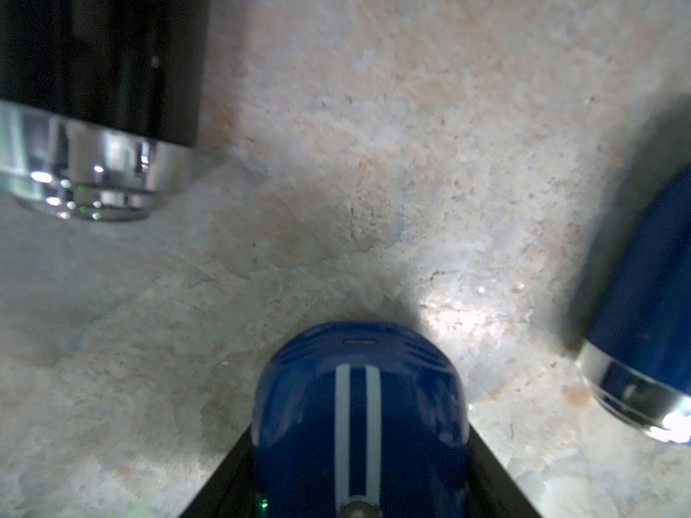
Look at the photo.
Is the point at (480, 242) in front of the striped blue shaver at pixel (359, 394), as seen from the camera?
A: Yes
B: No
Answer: B
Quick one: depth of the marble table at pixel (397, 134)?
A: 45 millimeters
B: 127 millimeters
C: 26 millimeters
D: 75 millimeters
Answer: D
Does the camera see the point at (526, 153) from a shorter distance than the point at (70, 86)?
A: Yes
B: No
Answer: B
